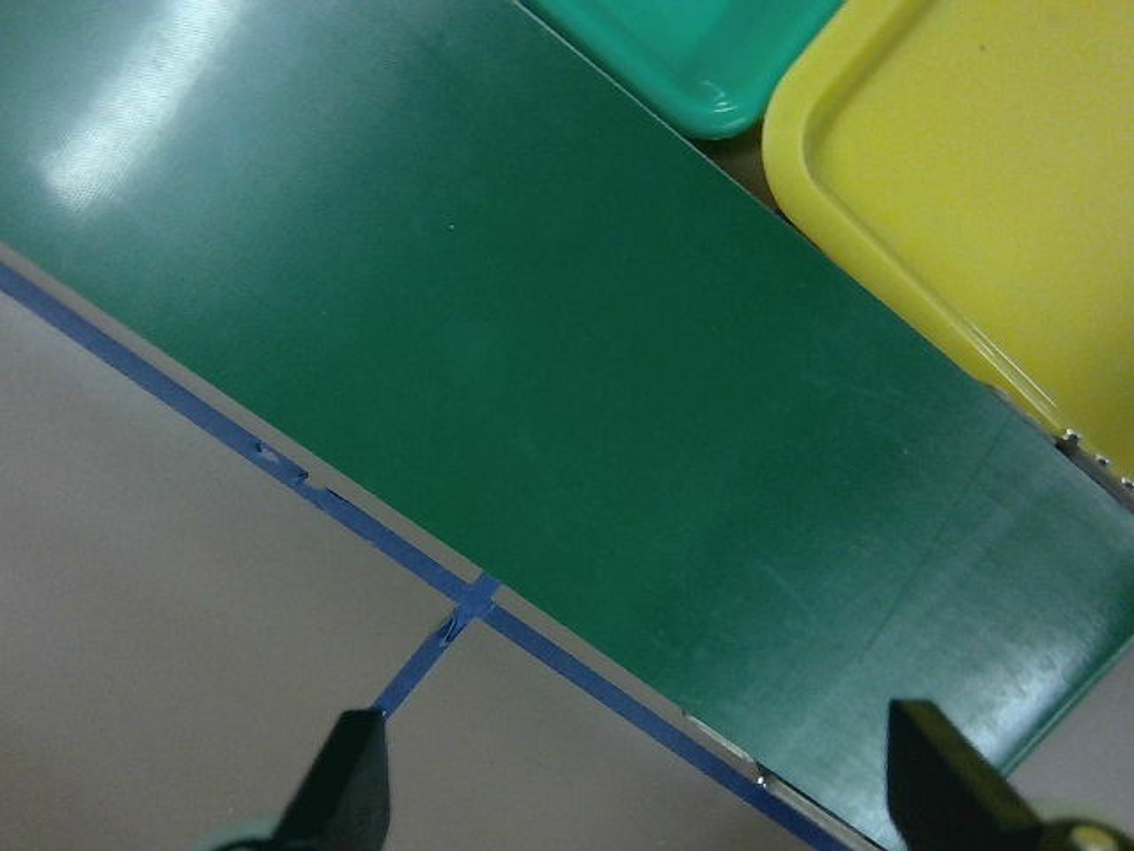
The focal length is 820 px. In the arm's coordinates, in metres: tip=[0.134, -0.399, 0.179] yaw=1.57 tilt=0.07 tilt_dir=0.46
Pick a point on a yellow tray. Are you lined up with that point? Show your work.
Yellow tray: at (950, 140)
Where the gripper would land: (596, 539)
Offset right in the picture ≈ 0.141 m
Offset up in the picture ≈ 0.135 m
Picture right, in the arm's axes = (cos(yaw), sin(yaw)) = (cos(1.57), sin(1.57)) = (0.001, 1.000)
Picture up, in the arm's axes = (-sin(yaw), cos(yaw)) = (-1.000, 0.001)
Move = offset right × picture right + offset up × picture up = 0.141 × (0.001, 1.000) + 0.135 × (-1.000, 0.001) = (-0.135, 0.141) m
New position = tip + move = (0.134, -0.399) + (-0.135, 0.141) = (-0.001, -0.258) m
Length of the move = √((-0.135)² + 0.141²) = 0.195 m
Lined up (within 0.02 m)? 0.195 ≥ 0.02, so no
